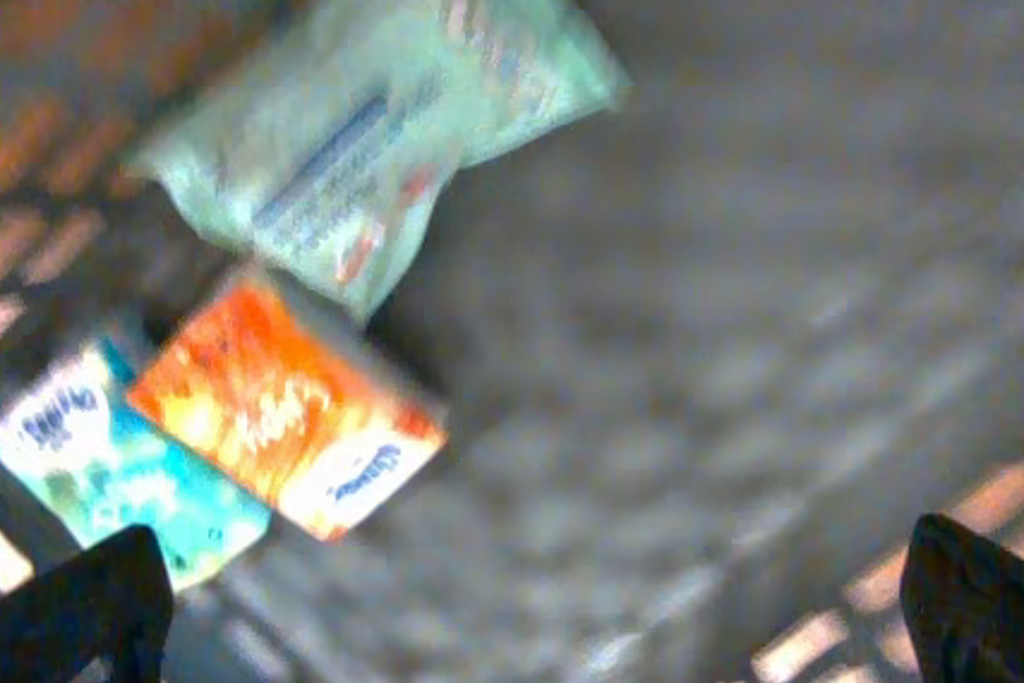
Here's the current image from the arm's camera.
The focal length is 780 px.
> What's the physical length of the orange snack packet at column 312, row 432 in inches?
approximately 2.9 in
